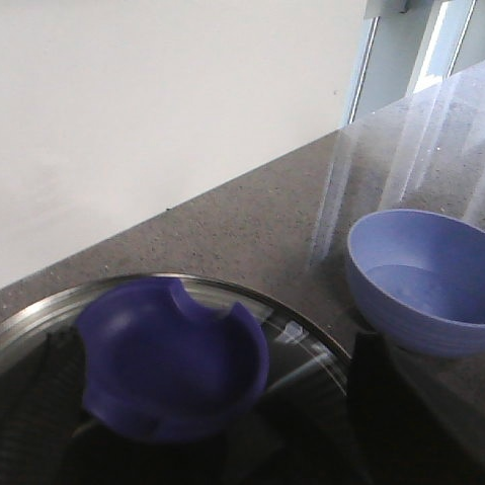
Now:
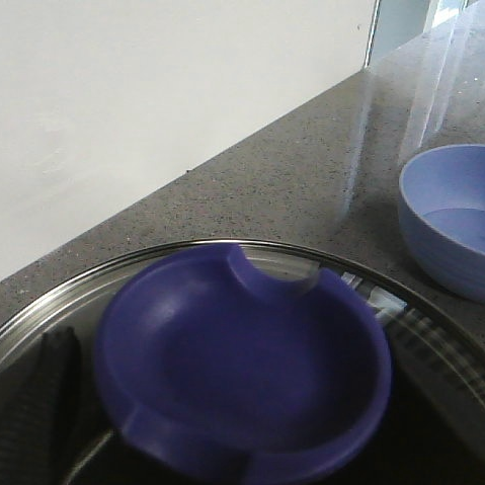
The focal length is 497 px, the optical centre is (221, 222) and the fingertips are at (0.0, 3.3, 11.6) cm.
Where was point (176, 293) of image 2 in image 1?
[129, 311]
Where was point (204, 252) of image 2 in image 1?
[152, 282]
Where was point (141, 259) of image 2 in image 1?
[111, 284]
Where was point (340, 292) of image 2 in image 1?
[245, 319]
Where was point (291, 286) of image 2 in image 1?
[213, 312]
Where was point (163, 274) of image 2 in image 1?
[120, 297]
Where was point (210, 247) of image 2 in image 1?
[158, 279]
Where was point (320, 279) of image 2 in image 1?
[233, 309]
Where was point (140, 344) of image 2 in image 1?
[99, 345]
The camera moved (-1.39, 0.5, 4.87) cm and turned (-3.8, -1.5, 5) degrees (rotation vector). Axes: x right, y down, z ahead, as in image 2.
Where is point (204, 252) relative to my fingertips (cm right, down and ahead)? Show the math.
Same point in image 1: (152, 282)
Lens distortion: small
With the camera's turn undone = (152, 282) rotated by (3.8, 1.5, -5) degrees = (170, 254)
Shift in x = 170 - 204 = -34 px
Pixels from centre = 170 - 221 = -51 px
Depth = (focal length * move right - pixels from centre * move ahead) / shift = (497 * (-1.39) - (-51) * 4.87) / (-34) = (-690.83 - (-248.37)) / (-34) = -442.46 / (-34) = 13.0 cm
Right of the camera = (x - centre x) * depth / focal length = (204 - 221) * 13.0 / 497 = -0.4 cm
Down from the camera = (y - centre y) * depth / focal length = (252 - 222) * 13.0 / 497 = 0.8 cm
From the fingertips = (right, down, depth) - fingertips = (-0.4, 0.8, 13.0) - (0.0, 3.3, 11.6) = (-0.4, -2.5, 1.4) cm
Would closing now pinch that exact spot? no
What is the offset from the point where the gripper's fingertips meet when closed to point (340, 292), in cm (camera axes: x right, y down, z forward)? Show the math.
Same point in image 1: (245, 319)
Lens distortion: small
With the camera's turn undone = (245, 319) rotated by (3.8, 1.5, -5) degrees = (265, 282)
Shift in x = 265 - 340 = -75 px
Pixels from centre = 265 - 221 = 44 px
Depth = (focal length * move right - pixels from centre * move ahead) / shift = (497 * (-1.39) - 44 * 4.87) / (-75) = (-690.83 - 214.28) / (-75) = -905.11 / (-75) = 12.1 cm
Right of the camera = (x - centre x) * depth / focal length = (340 - 221) * 12.1 / 497 = 2.9 cm
Down from the camera = (y - centre y) * depth / focal length = (292 - 222) * 12.1 / 497 = 1.7 cm
From the fingertips = (right, down, depth) - fingertips = (2.9, 1.7, 12.1) - (0.0, 3.3, 11.6) = (2.9, -1.6, 0.5) cm
Would closing now pinch that exact spot? maybe
